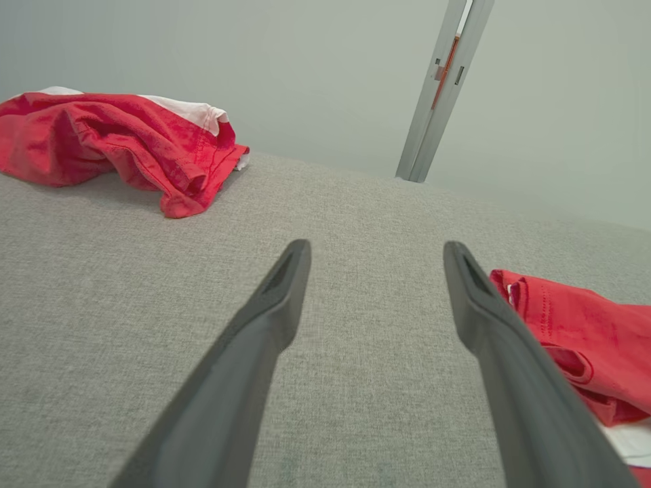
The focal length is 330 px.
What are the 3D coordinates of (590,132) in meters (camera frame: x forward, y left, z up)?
(0.660, -0.599, 0.253)

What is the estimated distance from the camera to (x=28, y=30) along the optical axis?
0.627 metres

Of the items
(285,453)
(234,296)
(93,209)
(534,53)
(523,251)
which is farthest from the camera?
(534,53)

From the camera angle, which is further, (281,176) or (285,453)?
(281,176)

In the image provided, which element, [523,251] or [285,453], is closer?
[285,453]

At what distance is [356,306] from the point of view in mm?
243

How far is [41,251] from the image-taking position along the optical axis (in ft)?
0.808

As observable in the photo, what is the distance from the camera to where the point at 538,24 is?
550 millimetres

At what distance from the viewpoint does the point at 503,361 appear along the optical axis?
0.063 m

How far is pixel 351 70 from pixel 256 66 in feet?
0.598

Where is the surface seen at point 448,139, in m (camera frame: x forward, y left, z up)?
(0.698, -0.273, 0.233)

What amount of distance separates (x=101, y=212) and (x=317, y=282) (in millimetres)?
187

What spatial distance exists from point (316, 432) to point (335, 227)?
18.1cm

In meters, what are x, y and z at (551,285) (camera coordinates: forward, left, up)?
(0.228, -0.169, -0.031)

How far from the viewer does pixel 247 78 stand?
0.652 meters

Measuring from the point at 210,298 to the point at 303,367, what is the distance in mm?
79

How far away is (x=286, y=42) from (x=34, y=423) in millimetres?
642

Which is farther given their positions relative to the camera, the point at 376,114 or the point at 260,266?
the point at 376,114

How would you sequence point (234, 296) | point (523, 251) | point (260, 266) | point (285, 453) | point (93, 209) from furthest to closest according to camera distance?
1. point (523, 251)
2. point (93, 209)
3. point (260, 266)
4. point (234, 296)
5. point (285, 453)

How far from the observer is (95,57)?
25.56 inches

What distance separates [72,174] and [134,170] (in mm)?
63

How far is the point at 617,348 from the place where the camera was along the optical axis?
21.2 cm

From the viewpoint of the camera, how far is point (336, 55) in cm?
61.5
